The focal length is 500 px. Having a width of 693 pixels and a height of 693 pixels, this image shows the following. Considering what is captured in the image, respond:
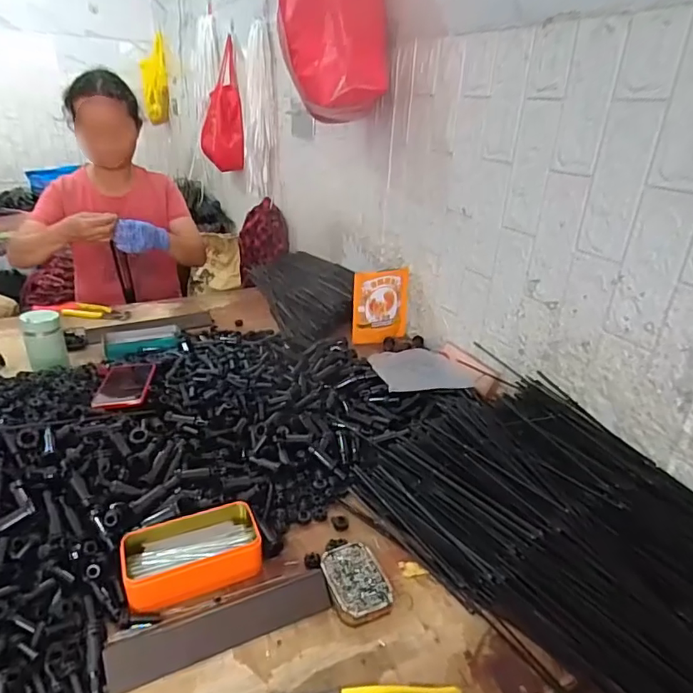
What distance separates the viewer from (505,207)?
2.680ft

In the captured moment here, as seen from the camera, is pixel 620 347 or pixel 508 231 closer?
pixel 620 347

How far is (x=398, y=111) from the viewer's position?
1019 mm

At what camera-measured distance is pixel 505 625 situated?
52.2 centimetres

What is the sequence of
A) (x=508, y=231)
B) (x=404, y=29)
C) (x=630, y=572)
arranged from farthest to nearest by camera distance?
1. (x=404, y=29)
2. (x=508, y=231)
3. (x=630, y=572)

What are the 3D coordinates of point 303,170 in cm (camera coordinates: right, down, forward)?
(-12.7, -52.3, 149.2)

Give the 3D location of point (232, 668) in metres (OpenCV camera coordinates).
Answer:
(-0.108, 0.306, 0.476)

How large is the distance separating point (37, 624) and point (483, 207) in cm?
82.5

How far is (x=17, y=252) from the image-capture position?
1.219 m

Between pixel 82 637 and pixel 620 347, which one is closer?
pixel 82 637

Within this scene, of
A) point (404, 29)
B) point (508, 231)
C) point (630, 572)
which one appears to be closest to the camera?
point (630, 572)

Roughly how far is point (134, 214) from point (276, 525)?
1.062 metres

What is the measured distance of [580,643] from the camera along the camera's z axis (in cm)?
49.6

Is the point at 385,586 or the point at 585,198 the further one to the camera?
the point at 585,198

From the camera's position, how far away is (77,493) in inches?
23.71

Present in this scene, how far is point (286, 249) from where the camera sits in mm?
1632

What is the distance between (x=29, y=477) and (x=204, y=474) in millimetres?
205

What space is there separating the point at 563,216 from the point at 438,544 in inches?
19.21

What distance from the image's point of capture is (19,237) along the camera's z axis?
3.905ft

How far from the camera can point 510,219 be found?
2.663ft

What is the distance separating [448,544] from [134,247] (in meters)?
1.022

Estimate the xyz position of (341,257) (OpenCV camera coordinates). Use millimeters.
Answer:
(-13, -239, 1355)

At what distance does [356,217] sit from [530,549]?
2.980 feet
